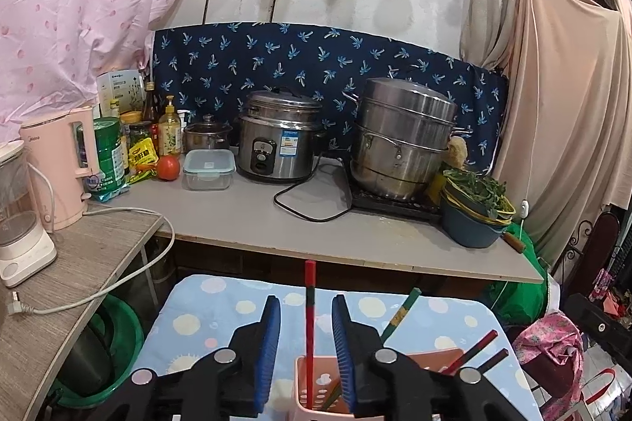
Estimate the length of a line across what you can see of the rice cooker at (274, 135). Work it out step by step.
Actual size ≈ 22.6 cm
Opposite edges: (241, 133), (317, 138)
Apparent size = √((317 − 241)² + (138 − 133)²) = 76 px
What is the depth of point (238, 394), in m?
0.07
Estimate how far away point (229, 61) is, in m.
0.88
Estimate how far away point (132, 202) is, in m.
0.63
